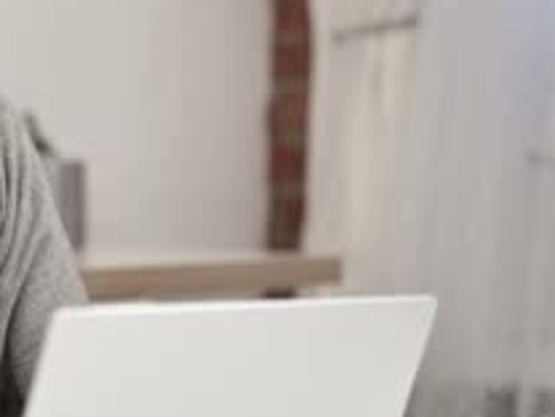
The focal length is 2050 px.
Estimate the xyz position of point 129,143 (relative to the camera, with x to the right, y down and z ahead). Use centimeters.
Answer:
(-27, -12, 372)

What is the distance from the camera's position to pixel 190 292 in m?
3.06

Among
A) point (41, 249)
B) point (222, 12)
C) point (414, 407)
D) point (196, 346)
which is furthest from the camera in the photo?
point (222, 12)

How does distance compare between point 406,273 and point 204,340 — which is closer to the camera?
point 204,340

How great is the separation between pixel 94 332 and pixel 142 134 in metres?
2.65

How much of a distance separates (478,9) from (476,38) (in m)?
0.05

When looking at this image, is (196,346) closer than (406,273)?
Yes

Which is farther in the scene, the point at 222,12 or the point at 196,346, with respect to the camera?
the point at 222,12

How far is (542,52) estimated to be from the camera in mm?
3146

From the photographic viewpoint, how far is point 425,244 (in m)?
3.28

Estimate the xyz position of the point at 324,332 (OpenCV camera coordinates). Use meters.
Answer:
(0.03, 0.07, 1.24)

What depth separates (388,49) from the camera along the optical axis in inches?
136

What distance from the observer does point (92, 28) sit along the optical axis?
11.9 ft

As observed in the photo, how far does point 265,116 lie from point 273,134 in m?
0.04

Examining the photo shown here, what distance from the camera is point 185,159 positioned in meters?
3.82

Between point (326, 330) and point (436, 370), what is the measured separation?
78.3 inches

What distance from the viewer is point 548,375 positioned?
3.02m

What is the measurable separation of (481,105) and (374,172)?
1.04 feet

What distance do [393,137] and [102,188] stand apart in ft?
1.89

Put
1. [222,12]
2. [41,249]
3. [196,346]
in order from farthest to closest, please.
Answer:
[222,12]
[41,249]
[196,346]

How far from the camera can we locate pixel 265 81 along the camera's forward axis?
13.0 ft

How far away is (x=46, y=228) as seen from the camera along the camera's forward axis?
1892 mm

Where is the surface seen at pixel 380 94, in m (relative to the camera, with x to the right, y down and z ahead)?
(0.17, -0.19, 3.48)
